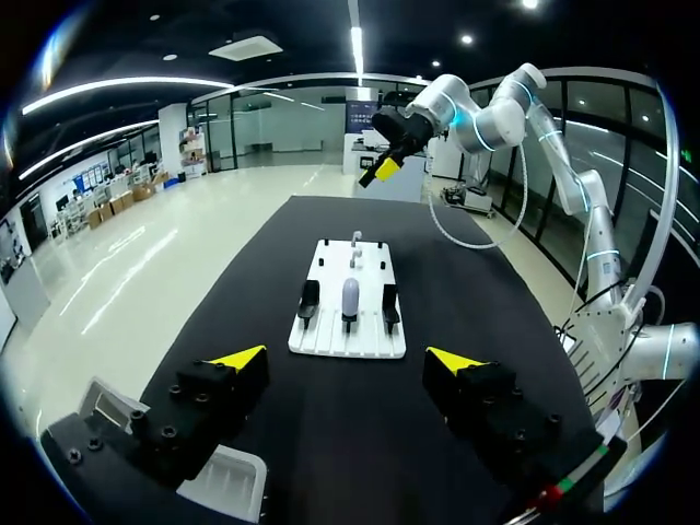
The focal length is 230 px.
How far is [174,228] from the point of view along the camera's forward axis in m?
2.29

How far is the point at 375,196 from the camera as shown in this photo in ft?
8.57

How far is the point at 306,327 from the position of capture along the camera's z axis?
1.023 ft

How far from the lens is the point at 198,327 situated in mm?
299

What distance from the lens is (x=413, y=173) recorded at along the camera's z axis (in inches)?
96.44

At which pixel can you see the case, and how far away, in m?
[350,295], 0.302 m

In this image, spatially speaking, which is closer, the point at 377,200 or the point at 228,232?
the point at 377,200

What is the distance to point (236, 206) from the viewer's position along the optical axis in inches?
108.58

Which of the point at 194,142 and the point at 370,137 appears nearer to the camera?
the point at 370,137

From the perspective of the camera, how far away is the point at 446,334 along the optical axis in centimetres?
31.4

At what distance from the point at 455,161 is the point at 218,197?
171.22 inches

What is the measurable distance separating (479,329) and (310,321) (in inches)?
10.42

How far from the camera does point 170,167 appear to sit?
12.298 ft

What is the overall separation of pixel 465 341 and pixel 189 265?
211.5 centimetres

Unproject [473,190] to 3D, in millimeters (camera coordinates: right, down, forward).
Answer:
(1586, -1004, 2649)

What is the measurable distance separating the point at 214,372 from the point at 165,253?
8.520 feet

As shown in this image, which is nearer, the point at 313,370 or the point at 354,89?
the point at 313,370

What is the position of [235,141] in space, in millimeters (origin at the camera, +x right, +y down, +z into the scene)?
(-2792, -2963, 4370)
